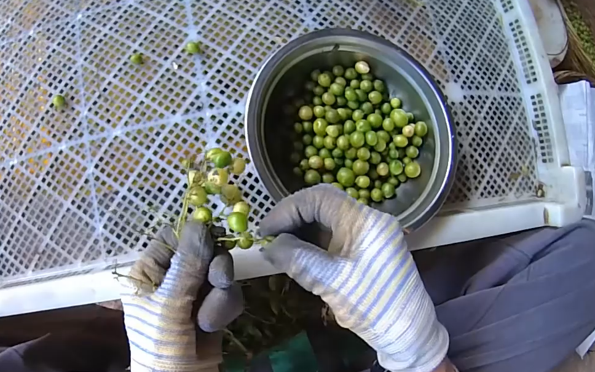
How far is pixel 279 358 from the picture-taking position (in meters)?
0.493

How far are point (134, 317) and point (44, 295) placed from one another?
0.403 ft

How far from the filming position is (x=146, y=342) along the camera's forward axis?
0.670ft

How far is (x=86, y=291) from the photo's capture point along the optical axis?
27.4 cm

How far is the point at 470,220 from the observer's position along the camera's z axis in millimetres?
340

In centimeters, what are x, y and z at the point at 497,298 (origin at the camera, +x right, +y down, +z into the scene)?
(22.1, 10.6, 35.5)

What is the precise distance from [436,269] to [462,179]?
0.612 feet

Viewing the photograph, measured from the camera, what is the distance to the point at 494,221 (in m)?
0.345

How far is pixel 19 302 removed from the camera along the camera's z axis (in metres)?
0.257

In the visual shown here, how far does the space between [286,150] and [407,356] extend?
0.660 ft

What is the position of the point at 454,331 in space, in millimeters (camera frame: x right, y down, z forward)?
(178, 147, 365)

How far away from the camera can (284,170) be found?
0.341 m

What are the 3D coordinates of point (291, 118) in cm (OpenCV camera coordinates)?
(-0.5, -6.1, 33.9)

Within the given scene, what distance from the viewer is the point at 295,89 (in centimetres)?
35.0

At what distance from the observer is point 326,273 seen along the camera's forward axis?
225 millimetres
